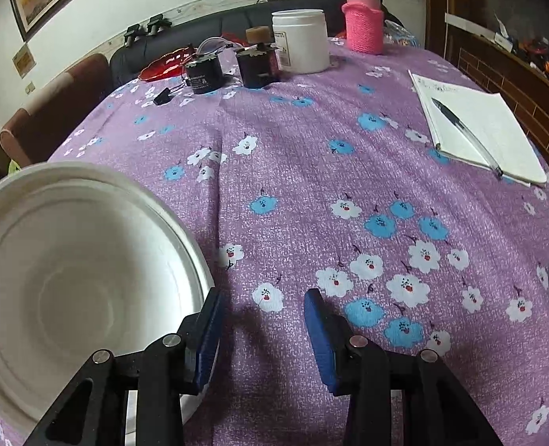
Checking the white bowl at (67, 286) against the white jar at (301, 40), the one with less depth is the white bowl.
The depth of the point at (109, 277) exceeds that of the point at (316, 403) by 27 mm.
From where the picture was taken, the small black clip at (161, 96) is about 340 mm away.
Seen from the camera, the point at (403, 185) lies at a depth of 172 mm.
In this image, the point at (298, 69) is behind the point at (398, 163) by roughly 141 mm.
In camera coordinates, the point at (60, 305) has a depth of 99 mm.
